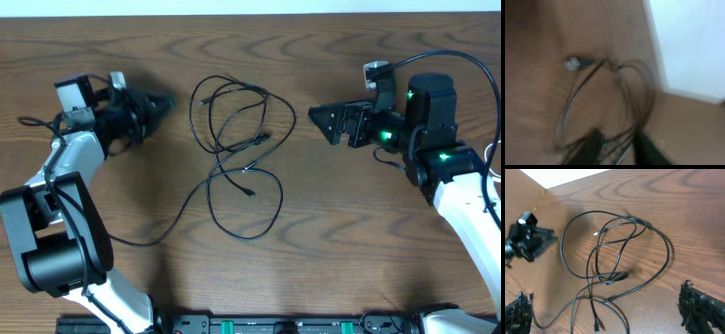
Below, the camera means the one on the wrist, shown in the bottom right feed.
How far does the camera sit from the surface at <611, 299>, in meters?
0.341 m
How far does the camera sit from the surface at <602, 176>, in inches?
21.7 in
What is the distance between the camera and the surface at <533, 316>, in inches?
19.0 in
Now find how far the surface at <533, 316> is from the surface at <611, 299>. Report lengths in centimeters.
32.6 cm
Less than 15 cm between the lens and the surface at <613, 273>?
no
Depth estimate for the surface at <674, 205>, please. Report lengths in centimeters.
34.1 cm
